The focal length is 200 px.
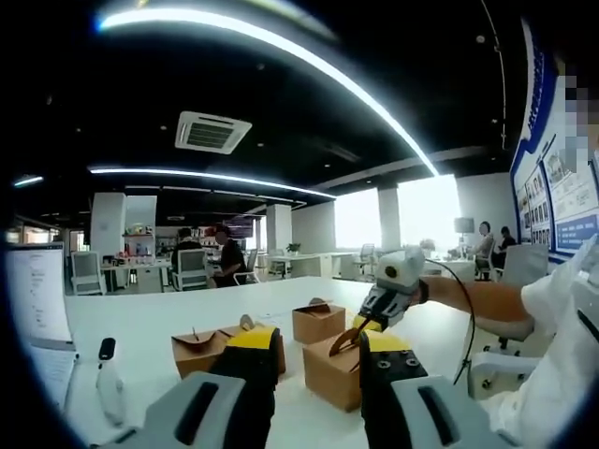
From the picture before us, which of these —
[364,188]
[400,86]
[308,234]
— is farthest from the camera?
[308,234]

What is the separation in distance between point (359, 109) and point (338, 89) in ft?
1.75

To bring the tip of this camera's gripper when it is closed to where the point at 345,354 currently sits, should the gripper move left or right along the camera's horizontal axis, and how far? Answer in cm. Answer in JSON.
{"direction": "right", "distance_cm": 4.8}

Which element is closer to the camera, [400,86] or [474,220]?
[400,86]

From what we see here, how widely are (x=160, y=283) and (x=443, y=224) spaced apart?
5.56 meters

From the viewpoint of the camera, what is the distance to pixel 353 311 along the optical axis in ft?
2.20

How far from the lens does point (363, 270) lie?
4689 millimetres

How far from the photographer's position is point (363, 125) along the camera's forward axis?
2.59 metres

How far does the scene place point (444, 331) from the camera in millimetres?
404

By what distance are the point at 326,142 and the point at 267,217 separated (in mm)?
3357

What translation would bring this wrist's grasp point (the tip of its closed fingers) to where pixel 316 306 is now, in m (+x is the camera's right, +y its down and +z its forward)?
(0.009, 0.105, 0.329)

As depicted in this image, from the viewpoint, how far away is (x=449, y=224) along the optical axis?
366.8 centimetres

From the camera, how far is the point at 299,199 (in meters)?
5.71

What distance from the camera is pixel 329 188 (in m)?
5.41

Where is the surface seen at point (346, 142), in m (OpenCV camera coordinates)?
(0.568, -1.718, 3.103)

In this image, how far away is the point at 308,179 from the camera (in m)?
4.76

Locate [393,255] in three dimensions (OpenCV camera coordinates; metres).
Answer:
(0.137, 0.025, 0.321)

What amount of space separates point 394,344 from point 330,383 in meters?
0.20

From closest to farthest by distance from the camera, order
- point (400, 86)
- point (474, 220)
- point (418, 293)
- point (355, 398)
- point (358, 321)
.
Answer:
point (355, 398) → point (358, 321) → point (418, 293) → point (400, 86) → point (474, 220)

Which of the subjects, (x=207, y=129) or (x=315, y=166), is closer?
(x=207, y=129)

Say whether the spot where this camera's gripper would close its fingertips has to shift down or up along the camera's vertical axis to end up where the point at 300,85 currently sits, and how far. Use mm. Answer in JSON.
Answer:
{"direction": "up", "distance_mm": 1786}

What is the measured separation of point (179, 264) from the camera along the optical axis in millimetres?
2131

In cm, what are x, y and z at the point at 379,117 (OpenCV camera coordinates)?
(94.8, -179.6, 233.8)

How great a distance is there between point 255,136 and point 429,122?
2.69 m

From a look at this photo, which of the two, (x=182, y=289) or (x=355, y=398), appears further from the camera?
(x=182, y=289)

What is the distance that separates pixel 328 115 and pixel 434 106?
60.61 inches

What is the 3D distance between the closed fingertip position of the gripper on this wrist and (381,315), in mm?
212
